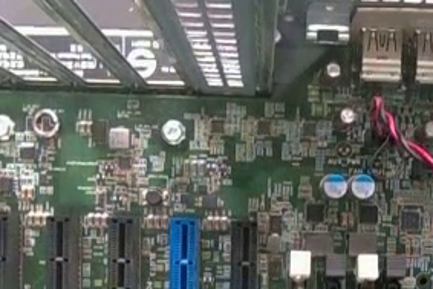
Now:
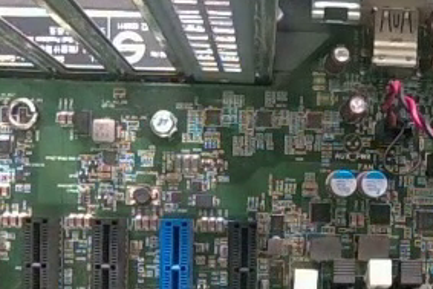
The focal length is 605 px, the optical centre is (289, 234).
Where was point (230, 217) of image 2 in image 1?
[233, 217]
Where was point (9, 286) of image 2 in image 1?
[34, 279]
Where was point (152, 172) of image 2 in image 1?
[162, 175]
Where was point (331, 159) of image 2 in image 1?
[324, 164]
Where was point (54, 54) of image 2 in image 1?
[74, 69]
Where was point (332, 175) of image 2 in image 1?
[325, 178]
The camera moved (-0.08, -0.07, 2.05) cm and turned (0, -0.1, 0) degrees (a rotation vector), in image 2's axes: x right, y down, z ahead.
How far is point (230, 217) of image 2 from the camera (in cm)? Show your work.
Match in image 1: (233, 217)
Lens distortion: small
Corrected for the turn = (233, 217) rotated by (0, 0.1, 0) degrees = (234, 217)
Shift in x = 234 - 230 = 4 px, too small to triangulate
Depth ≈ 19.0 cm
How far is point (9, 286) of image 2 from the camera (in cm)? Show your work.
Match in image 1: (34, 279)
Lens distortion: small
Corrected for the turn = (34, 279) rotated by (0, 0.1, 0) degrees = (35, 279)
Shift in x = 35 - 9 = 26 px
Pixels from centre = 35 - 289 = -254 px
Depth = (focal length × move right - pixels from centre × move ahead) / shift = (605 × (-0.08) - (-254) × 2.05) / 26 = (-48.4 - (-520.7)) / 26 = 472.3 / 26 = 18.2 cm
